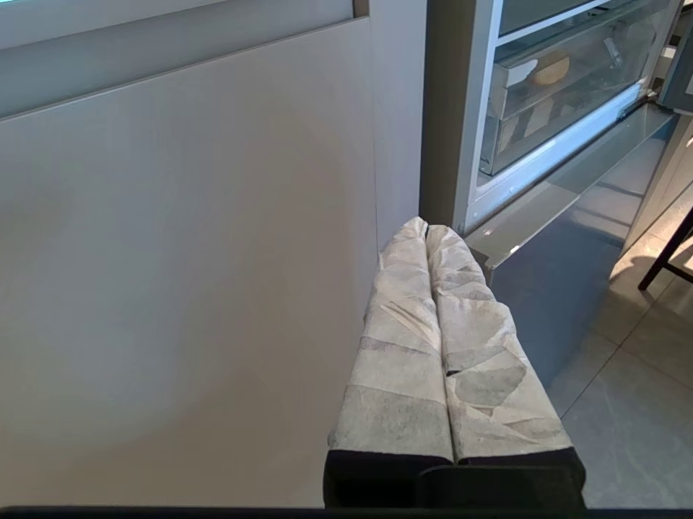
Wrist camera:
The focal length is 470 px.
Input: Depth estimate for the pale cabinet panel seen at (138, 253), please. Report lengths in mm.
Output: 325 mm
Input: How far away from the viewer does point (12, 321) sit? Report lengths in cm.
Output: 29.1 cm
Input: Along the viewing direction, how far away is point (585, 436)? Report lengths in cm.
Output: 117.7 cm
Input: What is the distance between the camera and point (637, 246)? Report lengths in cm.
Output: 165.2 cm
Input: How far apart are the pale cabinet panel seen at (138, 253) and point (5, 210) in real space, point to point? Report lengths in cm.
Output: 7.8 cm
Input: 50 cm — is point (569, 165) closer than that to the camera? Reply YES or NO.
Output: NO
